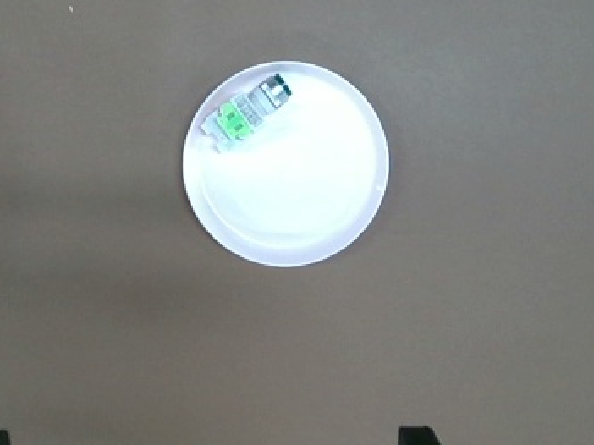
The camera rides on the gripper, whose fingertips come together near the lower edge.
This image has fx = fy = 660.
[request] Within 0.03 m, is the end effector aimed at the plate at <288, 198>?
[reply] No
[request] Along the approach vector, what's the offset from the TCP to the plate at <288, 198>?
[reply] About 0.445 m
